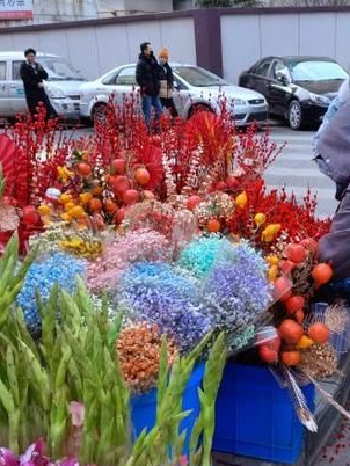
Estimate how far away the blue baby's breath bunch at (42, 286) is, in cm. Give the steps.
Edge pixels: (83, 260), (28, 328)
Real size ≈ 26.2 cm
Size in pixels = √((83 − 28)² + (328 − 260)²) = 87 px
Focal length ≈ 630 px
Distance = focal length × real size ÷ size in pixels = 630 × 26.2 ÷ 87 = 189.7 cm
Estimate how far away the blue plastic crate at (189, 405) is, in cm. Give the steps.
Edge pixels: (203, 360), (133, 438)
Real size ≈ 29.2 cm
Size in pixels = √((203 − 133)² + (438 − 360)²) = 105 px
Distance = focal length × real size ÷ size in pixels = 630 × 29.2 ÷ 105 = 175.2 cm
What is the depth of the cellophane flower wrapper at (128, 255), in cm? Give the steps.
Edge pixels: (86, 283), (169, 240)
Real size ≈ 30.4 cm
Size in pixels = √((169 − 86)² + (283 − 240)²) = 93 px
Distance = focal length × real size ÷ size in pixels = 630 × 30.4 ÷ 93 = 205.9 cm
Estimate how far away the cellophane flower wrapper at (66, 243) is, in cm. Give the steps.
Edge pixels: (29, 240), (103, 241)
Real size ≈ 25.4 cm
Size in pixels = √((103 − 29)² + (241 − 240)²) = 74 px
Distance = focal length × real size ÷ size in pixels = 630 × 25.4 ÷ 74 = 216.2 cm
